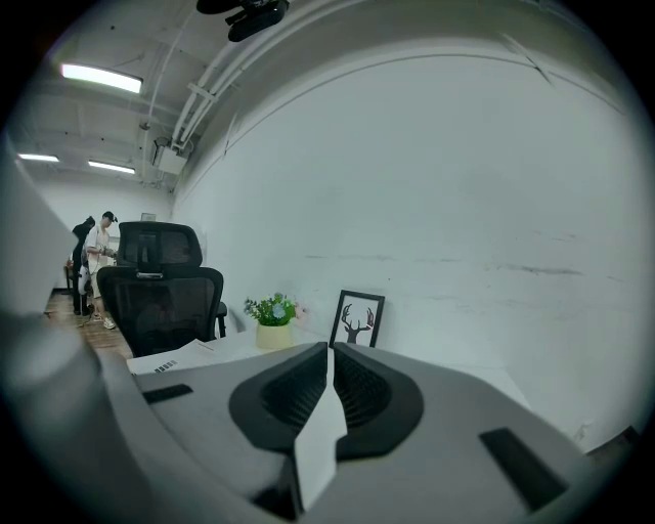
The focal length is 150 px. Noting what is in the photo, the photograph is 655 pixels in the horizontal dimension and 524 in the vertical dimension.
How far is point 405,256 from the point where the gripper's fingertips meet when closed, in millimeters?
415

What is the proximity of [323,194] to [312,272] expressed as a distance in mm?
319

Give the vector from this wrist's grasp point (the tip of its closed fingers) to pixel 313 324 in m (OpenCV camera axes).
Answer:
(-0.053, 0.193, 0.485)

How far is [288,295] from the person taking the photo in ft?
2.196

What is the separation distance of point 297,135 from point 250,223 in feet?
1.920

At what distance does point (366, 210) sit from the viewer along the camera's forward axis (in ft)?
1.660

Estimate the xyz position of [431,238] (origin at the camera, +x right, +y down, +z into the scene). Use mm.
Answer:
(299, -72, 401)

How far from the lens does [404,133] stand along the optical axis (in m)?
0.433

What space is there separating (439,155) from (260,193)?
0.898m

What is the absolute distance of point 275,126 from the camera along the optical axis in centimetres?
83.7

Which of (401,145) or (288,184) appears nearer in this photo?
(401,145)

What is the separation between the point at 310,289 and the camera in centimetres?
60.9

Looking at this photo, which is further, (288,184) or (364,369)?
(288,184)

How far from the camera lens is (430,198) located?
0.402 meters

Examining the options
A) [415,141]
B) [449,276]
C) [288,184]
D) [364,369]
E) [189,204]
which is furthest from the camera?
[189,204]

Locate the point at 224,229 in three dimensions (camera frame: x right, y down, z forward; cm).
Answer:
(-83.2, -27.0, 108.6)

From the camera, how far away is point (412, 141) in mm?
420

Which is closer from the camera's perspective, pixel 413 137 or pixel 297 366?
pixel 297 366

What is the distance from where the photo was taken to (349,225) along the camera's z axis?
1.759ft

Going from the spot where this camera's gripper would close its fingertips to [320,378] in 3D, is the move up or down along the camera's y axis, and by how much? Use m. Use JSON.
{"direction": "down", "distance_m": 0.024}

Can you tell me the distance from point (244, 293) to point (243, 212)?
53.2cm

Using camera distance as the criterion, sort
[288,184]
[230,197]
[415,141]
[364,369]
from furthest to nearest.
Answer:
1. [230,197]
2. [288,184]
3. [415,141]
4. [364,369]

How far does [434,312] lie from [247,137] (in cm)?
175.5

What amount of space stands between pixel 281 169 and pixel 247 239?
462 mm

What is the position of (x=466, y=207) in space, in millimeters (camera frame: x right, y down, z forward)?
(398, -164, 346)

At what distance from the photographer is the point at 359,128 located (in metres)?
0.525

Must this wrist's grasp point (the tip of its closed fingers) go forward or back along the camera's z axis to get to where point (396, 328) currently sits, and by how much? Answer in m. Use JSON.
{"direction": "forward", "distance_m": 0.330}
